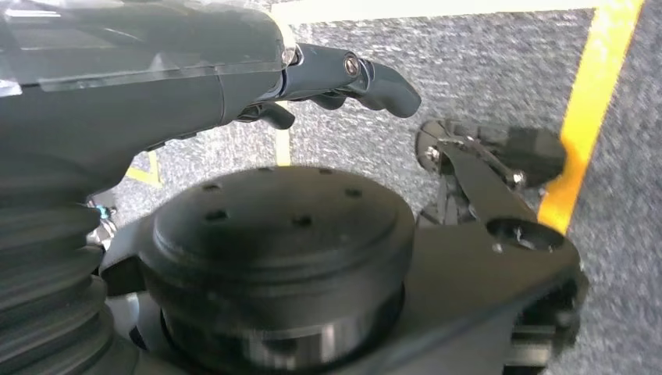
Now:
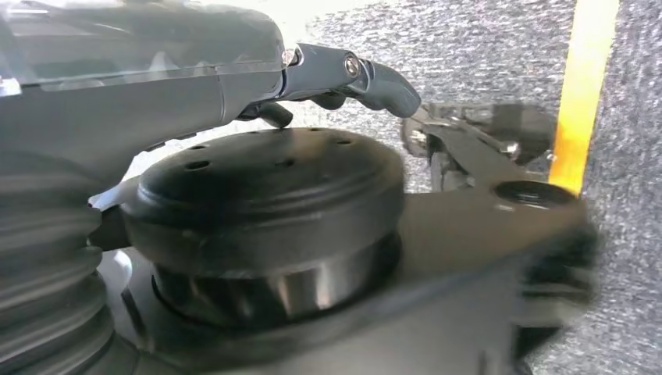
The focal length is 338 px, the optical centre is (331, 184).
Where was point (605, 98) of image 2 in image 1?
[601, 145]
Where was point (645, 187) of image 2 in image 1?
[628, 231]
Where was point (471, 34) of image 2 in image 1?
[479, 64]
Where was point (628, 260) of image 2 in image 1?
[604, 296]
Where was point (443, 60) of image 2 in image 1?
[448, 85]
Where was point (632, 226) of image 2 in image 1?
[612, 267]
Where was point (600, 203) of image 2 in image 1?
[585, 242]
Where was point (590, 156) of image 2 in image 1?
[580, 197]
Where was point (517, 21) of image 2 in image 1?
[525, 58]
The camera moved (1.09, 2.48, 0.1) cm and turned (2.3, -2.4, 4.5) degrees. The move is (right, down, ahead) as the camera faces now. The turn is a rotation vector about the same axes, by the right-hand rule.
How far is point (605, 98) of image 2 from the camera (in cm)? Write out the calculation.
Match in image 1: (601, 145)
Lens distortion: small
Without the rotation = (601, 145) rotated by (-2.3, 2.4, -4.5) degrees = (620, 135)
Shift in y = 135 - 98 = 37 px
Pixels from centre = 135 - 184 = -49 px
Depth = (focal length * move down - pixels from centre * move ahead) / shift = (338 * 2.48 - (-49) * 0.1) / 37 = (838.24 - (-4.9)) / 37 = 843.14 / 37 = 22.8 cm
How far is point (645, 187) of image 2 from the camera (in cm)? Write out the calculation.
Match in image 1: (628, 231)
Lens distortion: small
Without the rotation = (628, 231) rotated by (-2.3, 2.4, -4.5) degrees = (659, 222)
Shift in y = 222 - 187 = 35 px
Pixels from centre = 222 - 184 = 38 px
Depth = (focal length * move down - pixels from centre * move ahead) / shift = (338 * 2.48 - 38 * 0.1) / 35 = (838.24 - 3.8) / 35 = 834.44 / 35 = 23.8 cm
